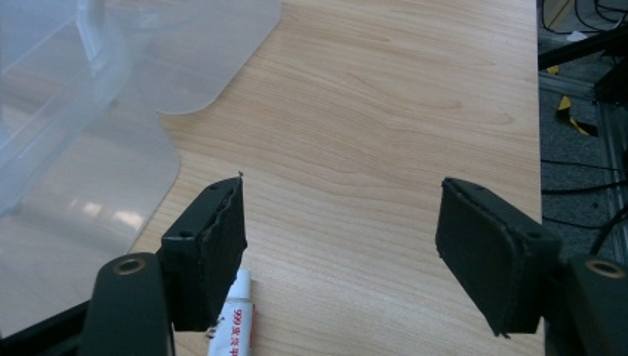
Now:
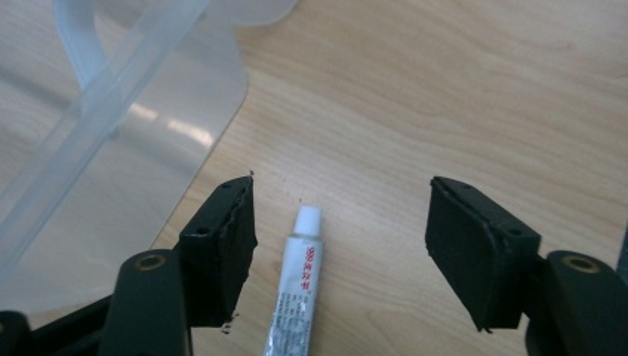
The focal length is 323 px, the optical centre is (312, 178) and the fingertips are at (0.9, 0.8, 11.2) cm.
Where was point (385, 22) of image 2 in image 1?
[302, 101]
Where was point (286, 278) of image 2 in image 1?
[214, 345]
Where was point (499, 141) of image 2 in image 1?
[415, 187]
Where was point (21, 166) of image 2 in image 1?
out of view
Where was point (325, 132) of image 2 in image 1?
[253, 199]
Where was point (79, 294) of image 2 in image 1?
out of view
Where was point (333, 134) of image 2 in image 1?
[262, 199]
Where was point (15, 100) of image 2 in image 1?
out of view
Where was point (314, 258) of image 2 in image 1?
[242, 321]
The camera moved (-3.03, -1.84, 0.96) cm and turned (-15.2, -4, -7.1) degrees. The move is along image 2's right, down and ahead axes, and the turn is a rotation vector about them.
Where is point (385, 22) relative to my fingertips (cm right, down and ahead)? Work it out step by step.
Same point in image 1: (302, 101)
Lens distortion: small
Without the rotation = (302, 101) rotated by (15.2, 4, 7.1) degrees = (341, 3)
Shift in x = 341 - 385 = -44 px
Pixels from centre = 341 - 312 = 29 px
Depth = (focal length * move right - pixels from centre * move ahead) / shift = (323 * (-3.03) - 29 * 0.96) / (-44) = (-978.69 - 27.84) / (-44) = -1006.53 / (-44) = 22.9 cm
Right of the camera = (x - centre x) * depth / focal length = (385 - 312) * 22.9 / 323 = 5.2 cm
Down from the camera = (y - centre y) * depth / focal length = (22 - 178) * 22.9 / 323 = -11.1 cm
From the fingertips = (right, down, depth) - fingertips = (5.2, -11.1, 22.9) - (0.9, 0.8, 11.2) = (4.3, -11.9, 11.7) cm
Between the fingers? no
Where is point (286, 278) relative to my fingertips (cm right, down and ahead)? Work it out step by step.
Same point in image 1: (214, 345)
Lens distortion: small
Without the rotation = (214, 345) rotated by (15.2, 4, 7.1) degrees = (233, 235)
Shift in x = 233 - 286 = -53 px
Pixels from centre = 233 - 312 = -79 px
Depth = (focal length * move right - pixels from centre * move ahead) / shift = (323 * (-3.03) - (-79) * 0.96) / (-53) = (-978.69 - (-75.84)) / (-53) = -902.85 / (-53) = 17.0 cm
Right of the camera = (x - centre x) * depth / focal length = (286 - 312) * 17.0 / 323 = -1.4 cm
Down from the camera = (y - centre y) * depth / focal length = (278 - 178) * 17.0 / 323 = 5.3 cm
From the fingertips = (right, down, depth) - fingertips = (-1.4, 5.3, 17.0) - (0.9, 0.8, 11.2) = (-2.3, 4.5, 5.8) cm
Between the fingers? no
